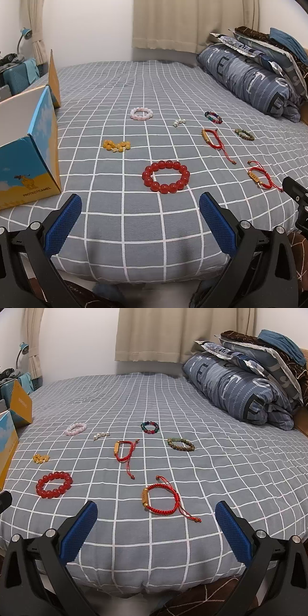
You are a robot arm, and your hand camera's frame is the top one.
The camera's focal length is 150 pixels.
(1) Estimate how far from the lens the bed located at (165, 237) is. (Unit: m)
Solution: 0.158 metres.
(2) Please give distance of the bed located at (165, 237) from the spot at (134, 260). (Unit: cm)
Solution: The distance is about 4.8 centimetres.
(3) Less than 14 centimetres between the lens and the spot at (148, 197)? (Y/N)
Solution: N
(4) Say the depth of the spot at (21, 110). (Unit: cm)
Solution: I'd estimate 23.8 centimetres.
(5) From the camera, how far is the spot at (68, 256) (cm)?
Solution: Around 12.7 centimetres.
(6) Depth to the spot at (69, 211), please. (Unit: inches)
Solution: The depth is 3.2 inches.
